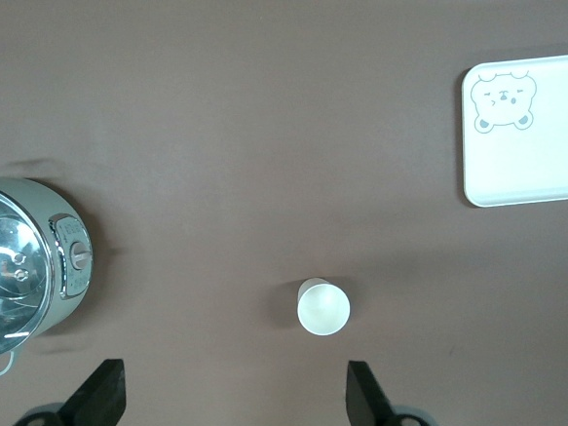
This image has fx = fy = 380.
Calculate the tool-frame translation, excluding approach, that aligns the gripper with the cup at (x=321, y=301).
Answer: You'd move 10.1 centimeters right and 6.4 centimeters down.
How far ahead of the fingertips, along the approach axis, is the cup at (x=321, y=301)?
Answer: Approximately 38.4 centimeters.
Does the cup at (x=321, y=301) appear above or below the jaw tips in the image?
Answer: The cup at (x=321, y=301) appears above the jaw tips in the image.
